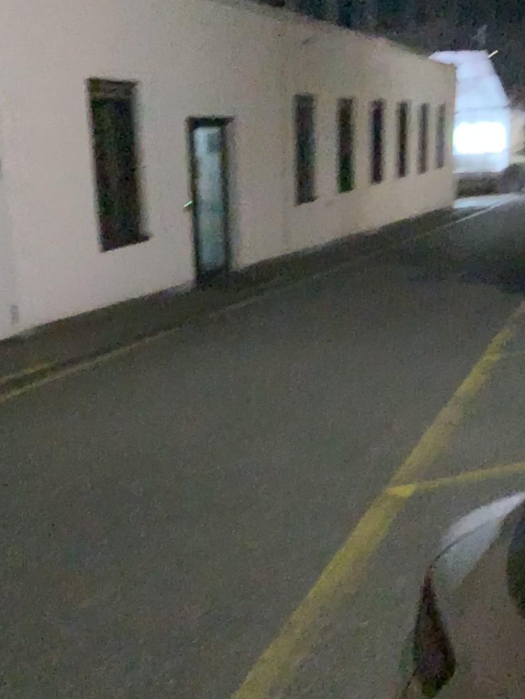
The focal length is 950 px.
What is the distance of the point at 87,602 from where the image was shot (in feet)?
11.4

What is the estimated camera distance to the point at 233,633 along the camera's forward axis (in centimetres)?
321

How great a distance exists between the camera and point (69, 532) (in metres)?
4.24

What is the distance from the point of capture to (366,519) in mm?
4300

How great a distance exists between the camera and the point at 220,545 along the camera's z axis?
4.04 m

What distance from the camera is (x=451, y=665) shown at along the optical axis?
3.84ft

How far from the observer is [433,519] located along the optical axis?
13.9 ft
